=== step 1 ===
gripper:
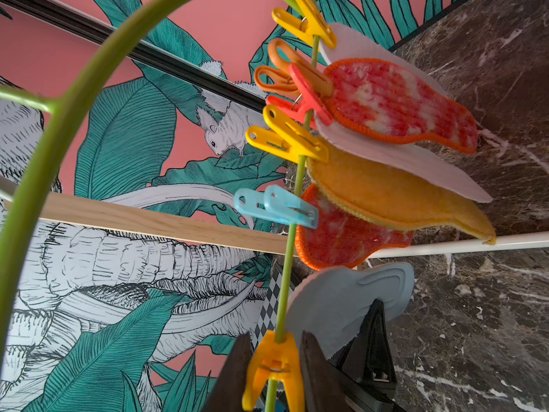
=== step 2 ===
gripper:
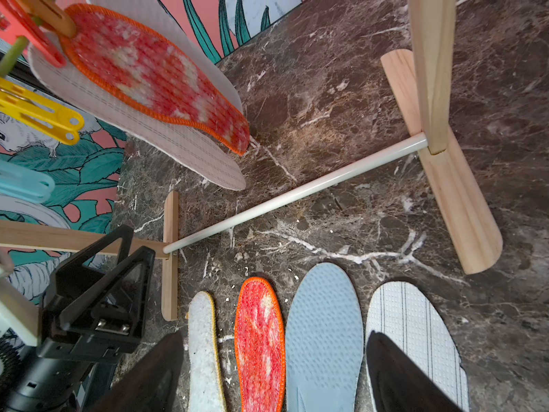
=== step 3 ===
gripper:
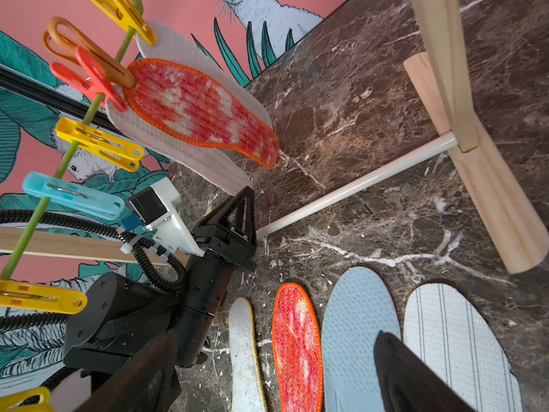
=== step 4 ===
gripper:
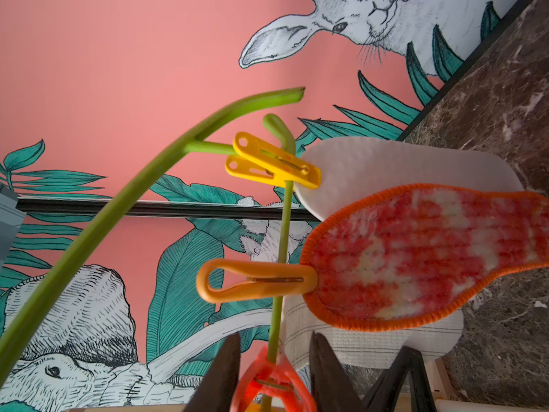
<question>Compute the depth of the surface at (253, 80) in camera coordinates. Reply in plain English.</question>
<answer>By my estimate, the surface at (253, 80) is 0.35 m from the camera.</answer>
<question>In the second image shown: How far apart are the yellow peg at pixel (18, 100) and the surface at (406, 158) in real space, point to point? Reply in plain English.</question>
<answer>From the yellow peg at pixel (18, 100) to the surface at (406, 158) it is 0.30 m.</answer>
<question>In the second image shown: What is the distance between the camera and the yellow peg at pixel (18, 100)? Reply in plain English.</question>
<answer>From the lens, the yellow peg at pixel (18, 100) is about 0.14 m away.</answer>
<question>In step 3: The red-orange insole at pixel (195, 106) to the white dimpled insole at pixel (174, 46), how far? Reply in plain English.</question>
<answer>Measured point to point, the red-orange insole at pixel (195, 106) and the white dimpled insole at pixel (174, 46) are 0.06 m apart.</answer>
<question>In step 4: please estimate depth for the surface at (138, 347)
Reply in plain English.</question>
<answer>The depth at the surface at (138, 347) is 0.58 m.</answer>
